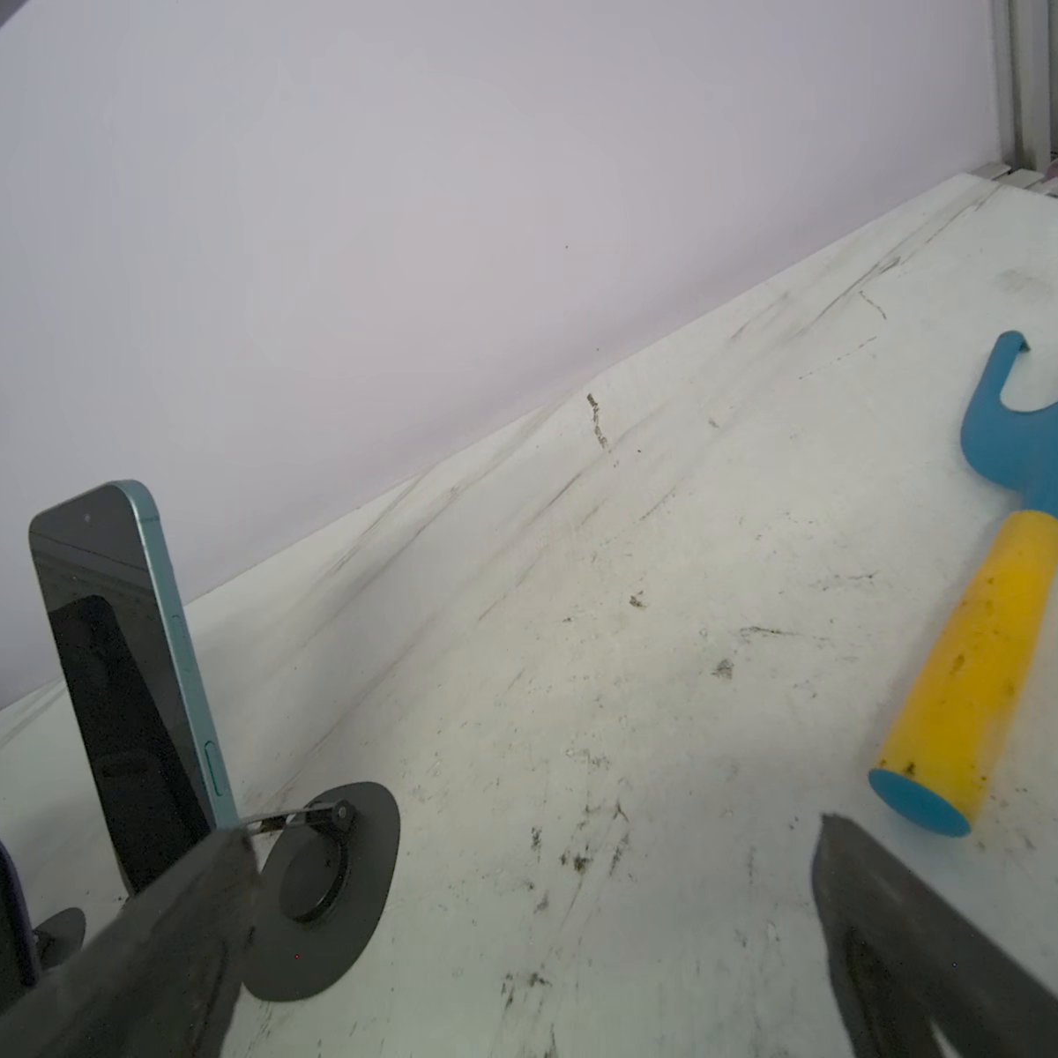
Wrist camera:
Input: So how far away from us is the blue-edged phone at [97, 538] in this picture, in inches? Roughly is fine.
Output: Along the camera's viewing axis, the blue-edged phone at [97, 538] is 8 in out.
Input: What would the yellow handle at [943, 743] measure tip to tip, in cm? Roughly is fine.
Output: The longest visible dimension of the yellow handle at [943, 743] is 10 cm.
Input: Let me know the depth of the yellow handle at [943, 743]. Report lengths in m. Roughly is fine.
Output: Looking through the camera, the yellow handle at [943, 743] is about 0.16 m away.
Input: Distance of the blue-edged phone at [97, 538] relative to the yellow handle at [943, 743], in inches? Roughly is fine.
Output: From the yellow handle at [943, 743] to the blue-edged phone at [97, 538] it is 11 in.
